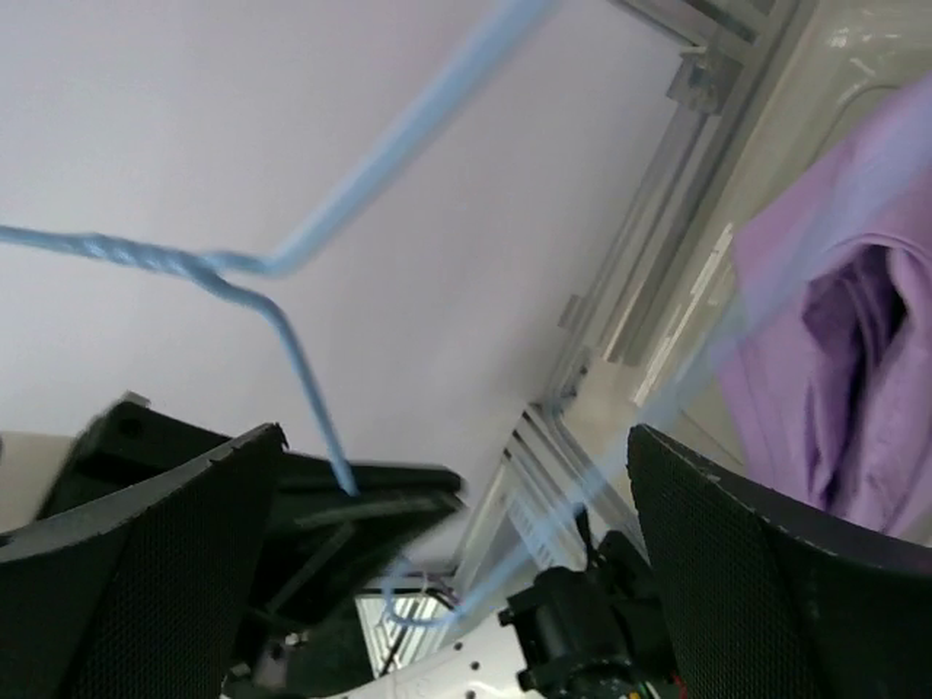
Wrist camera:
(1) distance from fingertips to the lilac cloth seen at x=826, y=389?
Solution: From the end effector fingertips to the lilac cloth seen at x=826, y=389 it is 19.1 centimeters.
